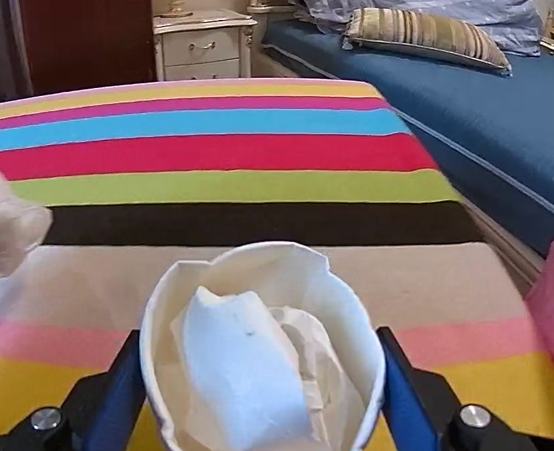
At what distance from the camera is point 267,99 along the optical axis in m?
0.425

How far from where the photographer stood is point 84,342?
0.168 m

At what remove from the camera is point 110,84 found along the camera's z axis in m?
0.770

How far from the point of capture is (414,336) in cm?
17.5

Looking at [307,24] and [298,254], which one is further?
[307,24]

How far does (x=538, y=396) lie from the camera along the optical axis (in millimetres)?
143

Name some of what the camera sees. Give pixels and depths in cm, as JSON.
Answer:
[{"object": "squashed paper cup", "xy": [350, 324], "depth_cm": 10.9}]

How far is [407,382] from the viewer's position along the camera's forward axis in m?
0.087

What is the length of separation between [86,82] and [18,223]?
2.342 feet

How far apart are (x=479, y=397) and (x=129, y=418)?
13.7cm

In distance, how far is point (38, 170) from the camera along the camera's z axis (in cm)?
30.1

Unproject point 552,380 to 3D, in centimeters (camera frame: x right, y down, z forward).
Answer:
(12.9, 7.0, 14.9)

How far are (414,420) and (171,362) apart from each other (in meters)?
0.063

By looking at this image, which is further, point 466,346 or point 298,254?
point 466,346

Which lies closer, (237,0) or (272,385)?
(272,385)

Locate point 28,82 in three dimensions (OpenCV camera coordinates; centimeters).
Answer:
(-51.1, -30.0, 70.2)

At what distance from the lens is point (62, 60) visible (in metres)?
0.703

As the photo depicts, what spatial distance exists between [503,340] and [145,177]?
0.254m
